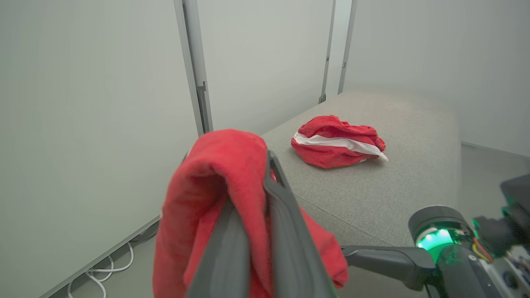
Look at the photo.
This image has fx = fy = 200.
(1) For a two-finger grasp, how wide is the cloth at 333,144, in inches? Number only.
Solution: 5
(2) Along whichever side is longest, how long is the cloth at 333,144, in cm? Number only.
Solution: 20
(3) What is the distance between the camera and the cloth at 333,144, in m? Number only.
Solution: 0.46
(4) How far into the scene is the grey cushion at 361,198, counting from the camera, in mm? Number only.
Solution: 405
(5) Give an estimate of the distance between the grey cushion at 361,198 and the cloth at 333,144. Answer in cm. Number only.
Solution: 13
